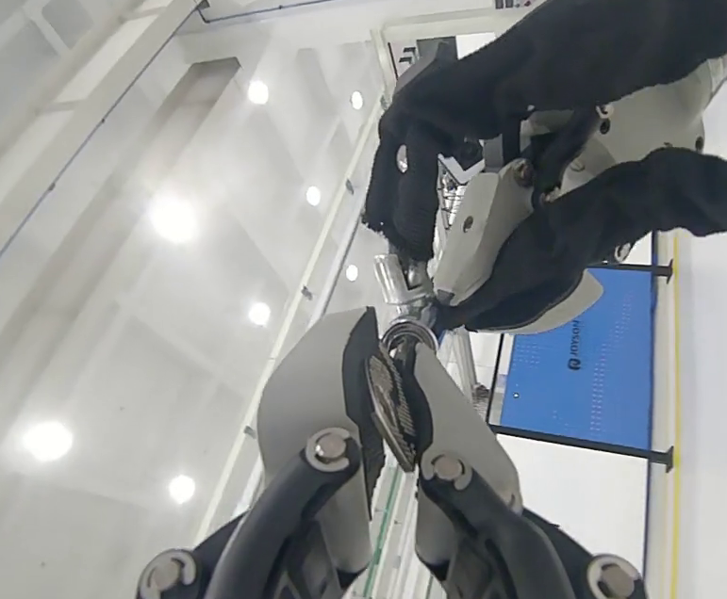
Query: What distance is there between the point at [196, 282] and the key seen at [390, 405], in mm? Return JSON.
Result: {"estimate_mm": 4671}
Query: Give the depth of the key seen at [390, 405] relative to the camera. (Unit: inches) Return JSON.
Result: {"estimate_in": 4.5}
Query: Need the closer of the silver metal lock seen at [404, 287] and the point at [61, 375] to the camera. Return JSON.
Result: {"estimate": "silver metal lock seen at [404, 287]"}
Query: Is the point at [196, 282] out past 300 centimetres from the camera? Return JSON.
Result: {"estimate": true}
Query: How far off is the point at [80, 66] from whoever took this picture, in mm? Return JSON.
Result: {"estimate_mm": 4291}
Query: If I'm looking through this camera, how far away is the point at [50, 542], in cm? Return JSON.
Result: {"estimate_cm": 321.0}
